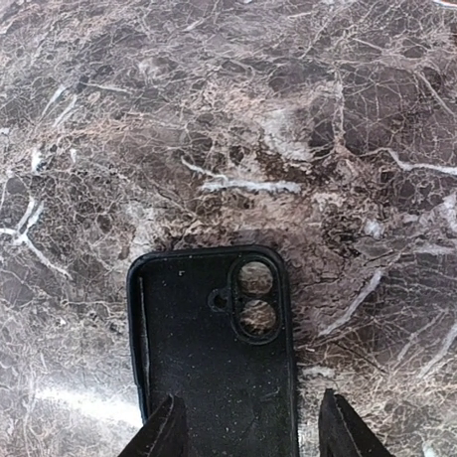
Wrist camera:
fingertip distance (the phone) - 6 centimetres
